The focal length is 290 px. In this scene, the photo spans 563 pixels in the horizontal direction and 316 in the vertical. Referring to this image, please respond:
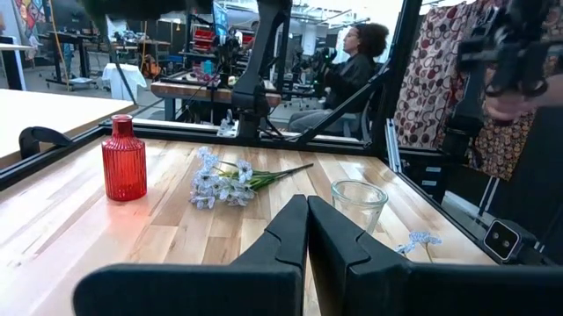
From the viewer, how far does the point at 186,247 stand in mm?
362

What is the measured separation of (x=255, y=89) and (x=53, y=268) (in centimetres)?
52.1

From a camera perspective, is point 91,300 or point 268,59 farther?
point 268,59

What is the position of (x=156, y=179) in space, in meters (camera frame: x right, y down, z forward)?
(-0.235, 0.035, 0.524)

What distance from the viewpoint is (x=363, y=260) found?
0.061 meters

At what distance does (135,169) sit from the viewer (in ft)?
1.431

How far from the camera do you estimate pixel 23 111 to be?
824 mm

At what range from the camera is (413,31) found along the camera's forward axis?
2.297 ft

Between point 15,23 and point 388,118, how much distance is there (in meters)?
5.091

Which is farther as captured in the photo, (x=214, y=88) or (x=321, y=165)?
(x=214, y=88)

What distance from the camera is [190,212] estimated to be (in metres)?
0.436

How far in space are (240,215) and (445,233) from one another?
336 millimetres

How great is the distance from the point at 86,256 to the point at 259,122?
51.0 cm

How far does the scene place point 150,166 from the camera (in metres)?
0.574

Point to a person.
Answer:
(353, 61)

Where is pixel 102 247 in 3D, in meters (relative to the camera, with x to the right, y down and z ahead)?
(-0.220, 0.106, 0.342)

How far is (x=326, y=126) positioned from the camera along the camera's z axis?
0.771 m

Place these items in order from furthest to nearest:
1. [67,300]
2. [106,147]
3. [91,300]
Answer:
[106,147] → [67,300] → [91,300]
